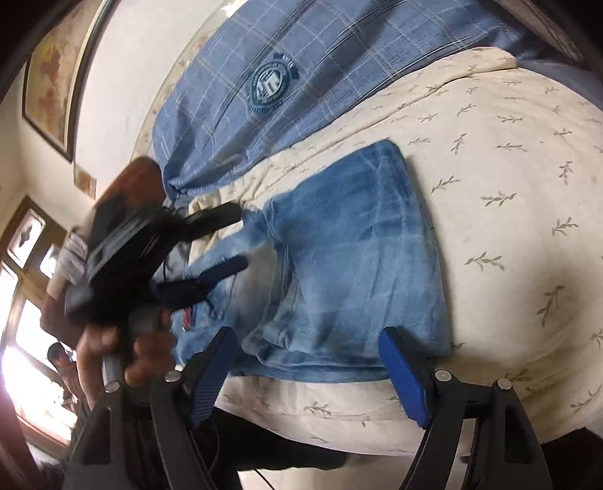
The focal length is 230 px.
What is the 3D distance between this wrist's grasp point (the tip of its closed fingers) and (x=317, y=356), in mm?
42

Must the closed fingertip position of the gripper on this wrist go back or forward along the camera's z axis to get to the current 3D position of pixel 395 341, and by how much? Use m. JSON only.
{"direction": "back", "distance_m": 0.030}

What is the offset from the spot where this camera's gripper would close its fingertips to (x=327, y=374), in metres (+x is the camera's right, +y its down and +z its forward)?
(0.015, 0.043, 0.024)

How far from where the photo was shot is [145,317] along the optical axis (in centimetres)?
14.4

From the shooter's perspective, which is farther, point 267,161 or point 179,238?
point 267,161

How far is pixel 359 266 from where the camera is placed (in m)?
0.17

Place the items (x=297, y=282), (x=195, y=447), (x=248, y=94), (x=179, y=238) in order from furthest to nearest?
(x=248, y=94)
(x=297, y=282)
(x=179, y=238)
(x=195, y=447)

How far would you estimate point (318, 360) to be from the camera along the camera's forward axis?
15.7 cm

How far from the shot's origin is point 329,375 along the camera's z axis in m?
0.15

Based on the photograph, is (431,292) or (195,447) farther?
(431,292)

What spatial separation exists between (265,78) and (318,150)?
0.853 feet

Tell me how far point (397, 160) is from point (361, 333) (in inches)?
5.72

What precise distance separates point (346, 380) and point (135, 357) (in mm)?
158

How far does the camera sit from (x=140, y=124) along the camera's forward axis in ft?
2.54

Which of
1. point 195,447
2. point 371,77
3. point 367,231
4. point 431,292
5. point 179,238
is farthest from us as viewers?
point 371,77

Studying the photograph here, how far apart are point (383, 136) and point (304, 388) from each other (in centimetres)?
29.4

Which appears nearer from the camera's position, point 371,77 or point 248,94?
point 371,77

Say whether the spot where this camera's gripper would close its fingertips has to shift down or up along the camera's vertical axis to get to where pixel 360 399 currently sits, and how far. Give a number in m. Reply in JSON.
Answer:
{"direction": "down", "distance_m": 0.058}

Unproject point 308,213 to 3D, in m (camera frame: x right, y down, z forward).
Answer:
(0.003, -0.050, 0.223)

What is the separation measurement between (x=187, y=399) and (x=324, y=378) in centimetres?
11.2

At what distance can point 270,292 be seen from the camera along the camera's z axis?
0.787 ft

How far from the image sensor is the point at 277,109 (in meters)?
0.42

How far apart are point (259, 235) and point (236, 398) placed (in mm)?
213

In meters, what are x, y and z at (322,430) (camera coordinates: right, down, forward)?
(0.014, 0.135, 0.153)

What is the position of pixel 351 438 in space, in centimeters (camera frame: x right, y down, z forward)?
(3.5, 13.2, 13.7)

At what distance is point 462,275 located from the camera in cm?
12.1

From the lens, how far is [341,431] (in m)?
0.14
